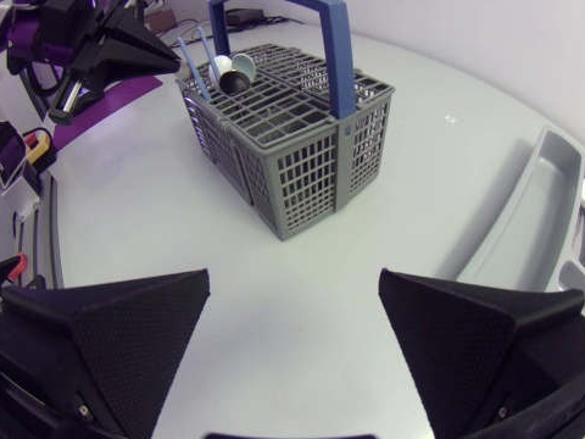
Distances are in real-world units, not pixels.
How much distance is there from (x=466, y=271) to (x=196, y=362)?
0.244 metres

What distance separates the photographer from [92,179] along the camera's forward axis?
0.386 m

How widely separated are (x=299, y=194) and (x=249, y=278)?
92 millimetres

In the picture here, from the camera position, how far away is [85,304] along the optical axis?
0.145 feet

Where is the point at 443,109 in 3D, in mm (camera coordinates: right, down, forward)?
(266, -192, 409)

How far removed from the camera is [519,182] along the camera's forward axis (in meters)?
0.231

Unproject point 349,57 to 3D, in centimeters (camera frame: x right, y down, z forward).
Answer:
(3.9, -11.2, 16.6)

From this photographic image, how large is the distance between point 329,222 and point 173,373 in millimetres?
231

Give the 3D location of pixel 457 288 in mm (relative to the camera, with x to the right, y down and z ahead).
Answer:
(44, 19, 63)

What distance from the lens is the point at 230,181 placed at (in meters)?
0.326

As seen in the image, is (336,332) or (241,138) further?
(336,332)

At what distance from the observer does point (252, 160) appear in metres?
0.217

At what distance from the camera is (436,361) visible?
63 millimetres

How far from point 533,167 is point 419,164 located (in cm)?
15.7

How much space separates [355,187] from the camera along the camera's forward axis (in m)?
0.289

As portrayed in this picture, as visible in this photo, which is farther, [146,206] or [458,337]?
[146,206]

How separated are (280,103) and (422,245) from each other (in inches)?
7.60

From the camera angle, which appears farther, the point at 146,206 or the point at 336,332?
the point at 146,206

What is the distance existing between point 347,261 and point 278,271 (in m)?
0.066

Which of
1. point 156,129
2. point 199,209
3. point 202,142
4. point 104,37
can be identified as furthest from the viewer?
point 156,129

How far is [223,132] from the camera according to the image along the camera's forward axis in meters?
0.240

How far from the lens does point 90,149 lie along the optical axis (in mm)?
451

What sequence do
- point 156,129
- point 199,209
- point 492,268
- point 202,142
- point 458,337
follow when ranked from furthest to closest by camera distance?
1. point 156,129
2. point 202,142
3. point 199,209
4. point 492,268
5. point 458,337
